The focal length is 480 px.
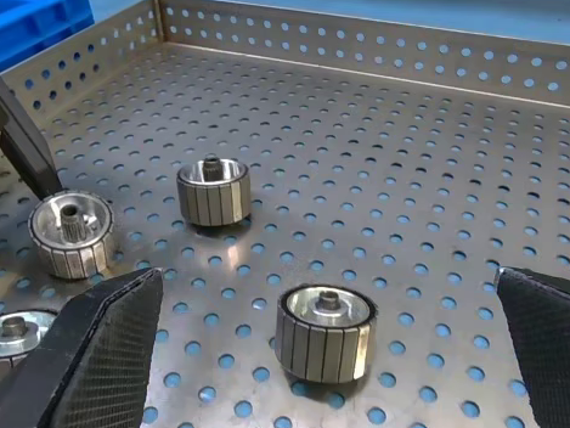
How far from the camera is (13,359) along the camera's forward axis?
149 mm

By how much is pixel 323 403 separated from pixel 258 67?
0.983 feet

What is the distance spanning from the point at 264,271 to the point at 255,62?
0.796 ft

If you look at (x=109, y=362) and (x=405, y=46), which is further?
(x=405, y=46)

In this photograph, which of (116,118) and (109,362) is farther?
(116,118)

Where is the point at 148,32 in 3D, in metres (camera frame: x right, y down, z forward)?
(-0.121, -0.161, 0.425)

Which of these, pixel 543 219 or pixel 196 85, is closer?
pixel 543 219

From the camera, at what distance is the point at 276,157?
0.299 m

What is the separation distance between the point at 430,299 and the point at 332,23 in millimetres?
258

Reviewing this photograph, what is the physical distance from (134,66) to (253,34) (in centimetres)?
10.5

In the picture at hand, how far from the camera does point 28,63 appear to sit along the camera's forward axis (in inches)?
12.51

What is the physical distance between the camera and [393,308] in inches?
8.23

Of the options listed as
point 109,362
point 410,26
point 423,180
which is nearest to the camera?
point 109,362

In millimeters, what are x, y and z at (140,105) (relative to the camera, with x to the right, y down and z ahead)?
(-109, -81, 358)

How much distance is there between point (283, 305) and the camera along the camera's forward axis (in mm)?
184

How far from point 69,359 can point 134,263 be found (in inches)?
6.83

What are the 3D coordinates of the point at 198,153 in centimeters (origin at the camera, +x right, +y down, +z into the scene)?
(-5.5, -3.8, 30.6)

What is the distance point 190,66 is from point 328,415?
32.2 centimetres

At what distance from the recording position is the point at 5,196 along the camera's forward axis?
277mm

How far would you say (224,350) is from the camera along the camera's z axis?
19.3cm

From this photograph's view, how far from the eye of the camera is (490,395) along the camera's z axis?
17.6 cm

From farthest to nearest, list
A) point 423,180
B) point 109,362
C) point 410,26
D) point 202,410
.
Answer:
point 410,26 > point 423,180 > point 202,410 > point 109,362

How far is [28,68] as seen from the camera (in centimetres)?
31.9
